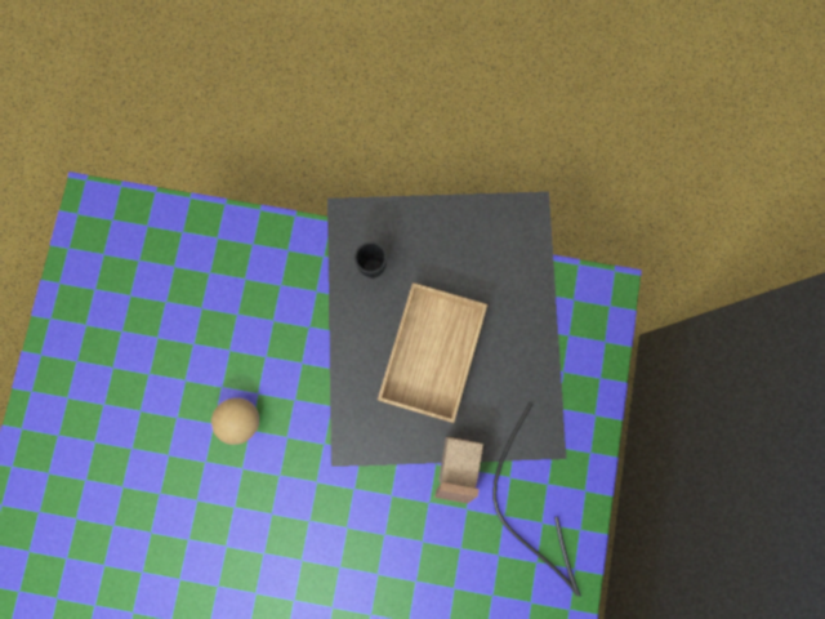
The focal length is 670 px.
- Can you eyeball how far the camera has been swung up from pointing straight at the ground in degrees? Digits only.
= 9
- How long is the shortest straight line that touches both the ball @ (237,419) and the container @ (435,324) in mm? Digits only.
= 174
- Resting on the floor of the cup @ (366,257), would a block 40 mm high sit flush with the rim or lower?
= yes
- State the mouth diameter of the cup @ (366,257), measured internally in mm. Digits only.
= 41
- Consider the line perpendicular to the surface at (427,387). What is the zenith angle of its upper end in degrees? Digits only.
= 0
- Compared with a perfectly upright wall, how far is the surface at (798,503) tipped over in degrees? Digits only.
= 0
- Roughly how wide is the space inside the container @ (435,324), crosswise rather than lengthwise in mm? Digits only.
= 105
